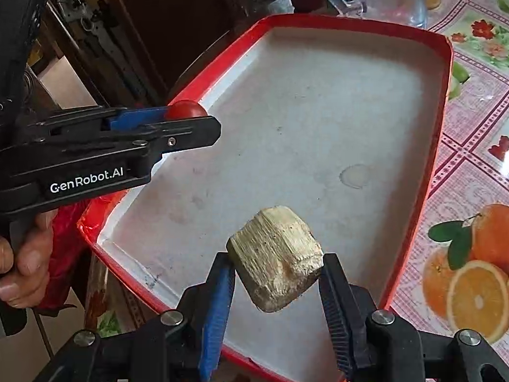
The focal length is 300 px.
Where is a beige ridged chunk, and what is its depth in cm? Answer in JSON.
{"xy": [276, 254], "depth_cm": 10.8}
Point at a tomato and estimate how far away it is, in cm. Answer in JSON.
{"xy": [184, 109], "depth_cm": 18.3}
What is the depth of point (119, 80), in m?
1.053
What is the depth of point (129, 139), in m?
0.129
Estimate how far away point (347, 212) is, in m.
0.179
